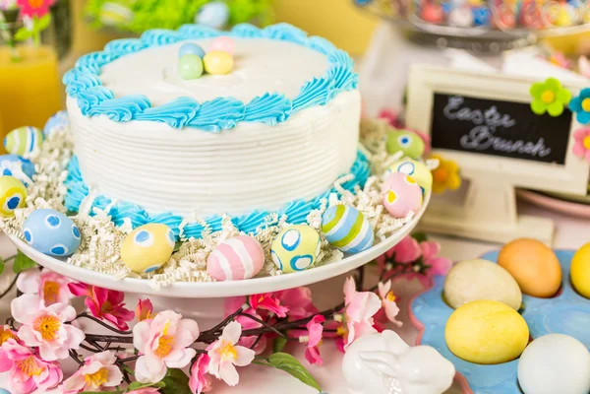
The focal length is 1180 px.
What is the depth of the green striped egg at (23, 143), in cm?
95.9
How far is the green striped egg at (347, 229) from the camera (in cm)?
83.2
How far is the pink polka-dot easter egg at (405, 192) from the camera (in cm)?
88.5
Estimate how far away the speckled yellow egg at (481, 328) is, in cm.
83.4
